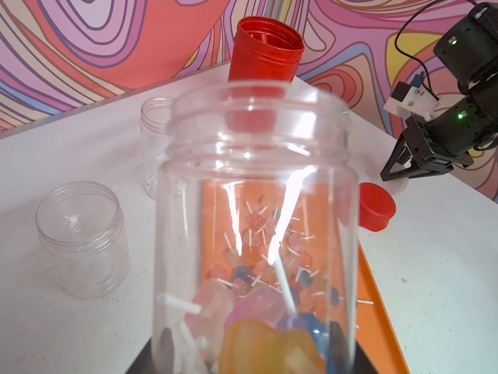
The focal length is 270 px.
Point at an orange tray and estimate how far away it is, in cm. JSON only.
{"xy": [376, 338], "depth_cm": 30.4}
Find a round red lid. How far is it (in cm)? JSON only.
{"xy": [376, 203], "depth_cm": 40.6}
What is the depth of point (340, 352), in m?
0.09
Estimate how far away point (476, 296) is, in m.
0.37
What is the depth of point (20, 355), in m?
0.23
